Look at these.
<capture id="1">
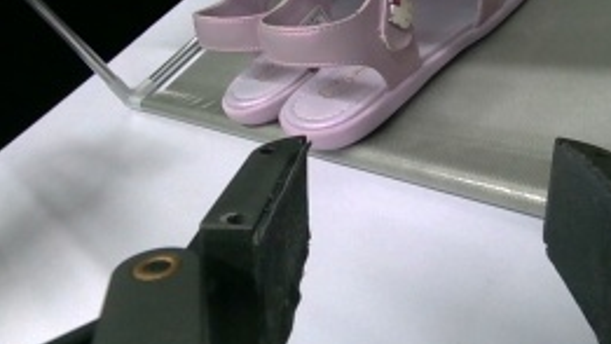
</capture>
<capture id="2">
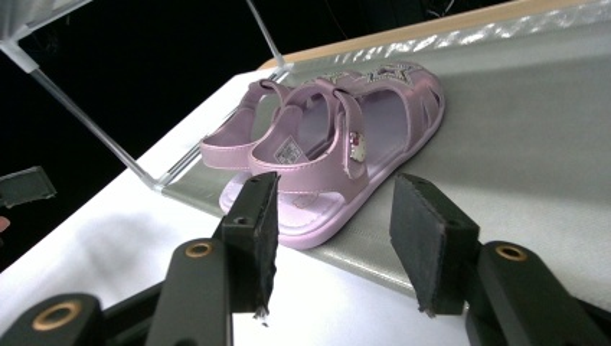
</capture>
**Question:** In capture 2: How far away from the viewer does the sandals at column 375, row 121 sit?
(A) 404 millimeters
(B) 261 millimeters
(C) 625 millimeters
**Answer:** B

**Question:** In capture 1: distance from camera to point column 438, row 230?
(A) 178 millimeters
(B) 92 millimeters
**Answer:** A

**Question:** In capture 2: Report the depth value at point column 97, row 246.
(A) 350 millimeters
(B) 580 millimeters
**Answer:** A

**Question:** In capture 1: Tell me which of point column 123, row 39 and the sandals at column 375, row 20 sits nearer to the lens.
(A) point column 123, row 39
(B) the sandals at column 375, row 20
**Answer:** B

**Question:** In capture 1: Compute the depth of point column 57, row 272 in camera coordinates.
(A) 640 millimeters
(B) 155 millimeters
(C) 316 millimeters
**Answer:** C

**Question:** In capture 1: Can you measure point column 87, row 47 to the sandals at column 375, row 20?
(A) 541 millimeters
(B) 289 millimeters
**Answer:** B

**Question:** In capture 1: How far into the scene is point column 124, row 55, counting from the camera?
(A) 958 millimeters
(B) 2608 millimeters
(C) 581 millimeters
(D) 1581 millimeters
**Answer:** C

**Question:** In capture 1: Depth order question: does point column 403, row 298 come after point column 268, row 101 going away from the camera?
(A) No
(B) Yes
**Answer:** A

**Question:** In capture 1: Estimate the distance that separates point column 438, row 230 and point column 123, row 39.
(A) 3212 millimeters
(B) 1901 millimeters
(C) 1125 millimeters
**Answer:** C

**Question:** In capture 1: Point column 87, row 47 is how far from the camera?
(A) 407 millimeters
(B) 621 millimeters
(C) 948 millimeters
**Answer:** A

